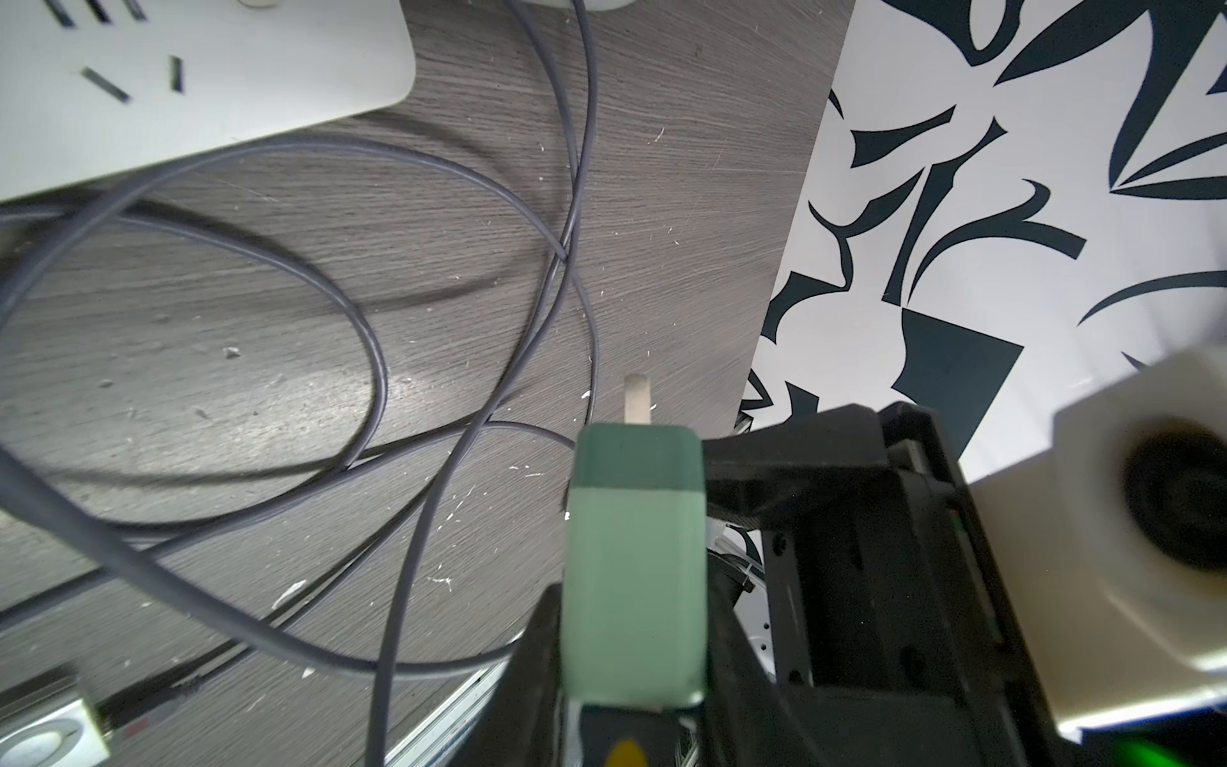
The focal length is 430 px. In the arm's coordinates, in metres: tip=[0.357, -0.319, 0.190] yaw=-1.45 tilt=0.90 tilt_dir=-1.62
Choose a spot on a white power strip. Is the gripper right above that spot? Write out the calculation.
White power strip: pixel (134, 84)
Spot straight below the gripper: (314, 348)
Error right in the image ≈ -0.017 m
Error up in the image ≈ 0.091 m
Image right, in the arm's axes = (cos(yaw), sin(yaw)) = (cos(-1.45), sin(-1.45)) = (0.121, -0.993)
Image up, in the arm's axes = (-sin(yaw), cos(yaw)) = (0.993, 0.121)
Move = error right · image right + error up · image up = -0.017 · (0.121, -0.993) + 0.091 · (0.993, 0.121) = (0.088, 0.028) m
Target = tip + move = (0.357, -0.319) + (0.088, 0.028) = (0.445, -0.291) m
Length of the move = √(0.088² + 0.028²) = 0.092 m
Lined up (within 0.02 m)? 0.092 ≥ 0.02, so no
